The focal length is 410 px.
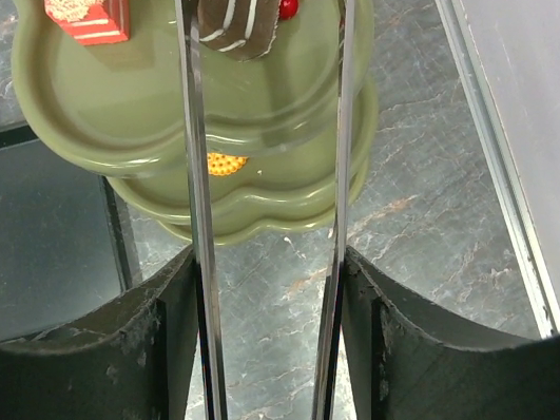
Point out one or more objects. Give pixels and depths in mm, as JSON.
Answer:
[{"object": "green tiered stand", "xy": [129, 109], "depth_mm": 205}]

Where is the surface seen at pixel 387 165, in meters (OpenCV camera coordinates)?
(0.118, -0.049, 0.454)

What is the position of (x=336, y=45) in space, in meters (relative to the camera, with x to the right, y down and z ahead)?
(0.027, -0.078, 0.194)

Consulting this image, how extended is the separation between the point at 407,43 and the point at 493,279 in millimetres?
275

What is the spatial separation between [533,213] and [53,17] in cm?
48.0

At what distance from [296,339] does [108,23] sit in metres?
0.350

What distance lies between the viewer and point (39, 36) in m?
0.205

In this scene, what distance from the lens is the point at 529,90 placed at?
42.1 cm

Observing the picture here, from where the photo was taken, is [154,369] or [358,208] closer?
[154,369]

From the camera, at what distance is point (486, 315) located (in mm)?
437

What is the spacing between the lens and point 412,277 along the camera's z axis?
0.443m

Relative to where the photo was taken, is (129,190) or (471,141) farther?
(471,141)

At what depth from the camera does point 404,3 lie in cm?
47.0

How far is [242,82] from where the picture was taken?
19.8cm

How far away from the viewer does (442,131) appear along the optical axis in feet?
1.495

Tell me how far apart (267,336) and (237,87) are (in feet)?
1.020

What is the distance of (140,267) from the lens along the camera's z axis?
0.452 metres

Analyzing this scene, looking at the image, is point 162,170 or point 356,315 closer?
point 356,315
